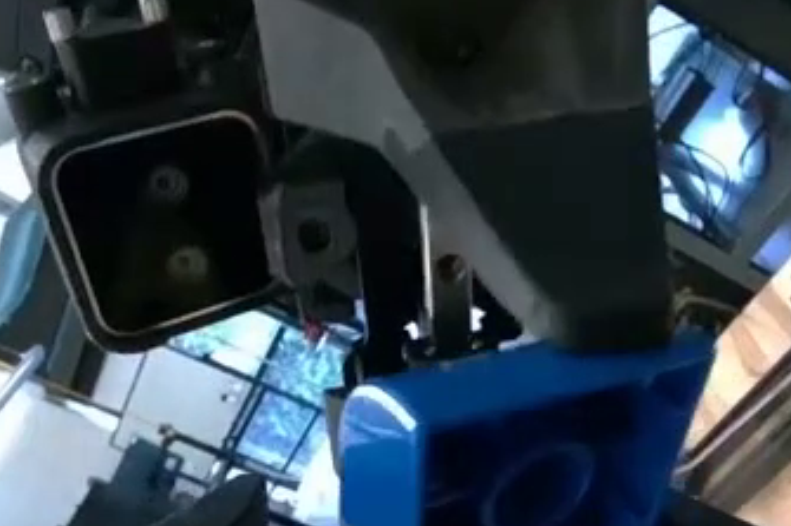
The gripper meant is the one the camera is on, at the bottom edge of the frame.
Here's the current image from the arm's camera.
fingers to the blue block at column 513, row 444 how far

~3.6 cm.

